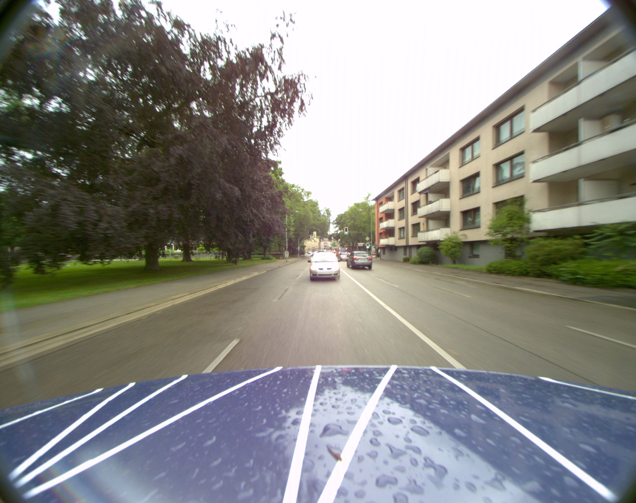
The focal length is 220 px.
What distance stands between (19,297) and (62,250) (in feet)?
7.10

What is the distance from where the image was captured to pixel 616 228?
9.46 m

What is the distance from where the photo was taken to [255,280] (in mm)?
14267

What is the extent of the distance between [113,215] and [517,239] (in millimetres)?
20235

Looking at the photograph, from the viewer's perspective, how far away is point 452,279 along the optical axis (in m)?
13.3

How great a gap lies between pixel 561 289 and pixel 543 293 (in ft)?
4.87

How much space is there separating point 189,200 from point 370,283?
413 inches

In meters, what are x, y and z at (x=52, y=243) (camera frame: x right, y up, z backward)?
(-10.88, 0.44, -9.09)

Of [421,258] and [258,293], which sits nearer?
[258,293]

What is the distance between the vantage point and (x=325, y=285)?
1147 cm

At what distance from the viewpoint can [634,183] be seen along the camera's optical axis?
9.82m

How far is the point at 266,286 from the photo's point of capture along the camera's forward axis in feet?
37.1

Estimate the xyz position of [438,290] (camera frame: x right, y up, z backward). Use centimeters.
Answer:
(499, -153, -932)

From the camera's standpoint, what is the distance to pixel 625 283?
8.11 metres

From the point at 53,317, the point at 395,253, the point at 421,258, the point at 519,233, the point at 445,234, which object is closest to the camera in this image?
the point at 53,317

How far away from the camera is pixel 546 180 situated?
12.0m

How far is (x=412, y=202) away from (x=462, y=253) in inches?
441

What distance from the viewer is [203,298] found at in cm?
889

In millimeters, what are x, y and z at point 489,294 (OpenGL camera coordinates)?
(6653, -1563, -8745)

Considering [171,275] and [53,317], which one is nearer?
[53,317]

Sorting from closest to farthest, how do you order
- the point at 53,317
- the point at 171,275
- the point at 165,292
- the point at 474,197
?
the point at 53,317 < the point at 165,292 < the point at 171,275 < the point at 474,197

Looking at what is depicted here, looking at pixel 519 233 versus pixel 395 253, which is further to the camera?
pixel 395 253

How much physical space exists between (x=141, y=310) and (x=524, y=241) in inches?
701
